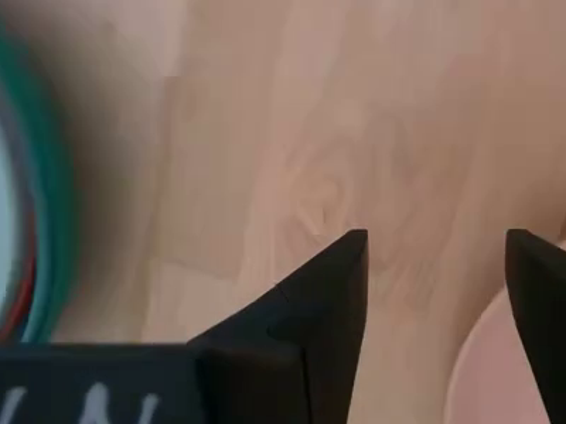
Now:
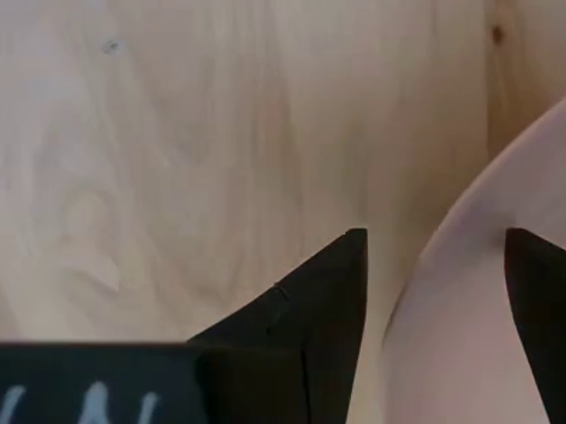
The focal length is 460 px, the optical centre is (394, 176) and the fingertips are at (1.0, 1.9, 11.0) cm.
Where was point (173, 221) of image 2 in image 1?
[372, 209]
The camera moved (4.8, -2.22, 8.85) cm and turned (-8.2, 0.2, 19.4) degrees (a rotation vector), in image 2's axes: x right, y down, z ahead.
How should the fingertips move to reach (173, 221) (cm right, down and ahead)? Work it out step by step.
Same point in image 1: (372, 209)
Lens distortion: small
With the camera's turn undone = (372, 209) rotated by (8.2, -0.2, -19.4) degrees = (372, 150)
Shift in x = 372 − 173 = 199 px
Pixels from centre = 372 − 394 = -22 px
Depth = (focal length × move right − pixels from centre × move ahead) / shift = (460 × 4.8 − (-22) × 8.85) / 199 = (2208 − (-194.7)) / 199 = 2402.7 / 199 = 12.1 cm
Right of the camera = (x − centre x) × depth / focal length = (173 − 394) × 12.1 / 460 = -5.8 cm
Down from the camera = (y − centre y) × depth / focal length = (221 − 176) × 12.1 / 460 = 1.2 cm
Offset = (right, down, depth) − fingertips = (-5.8, 1.2, 12.1) − (1.0, 1.9, 11.0) = (-6.8, -0.7, 1.1) cm
Between the fingers? no
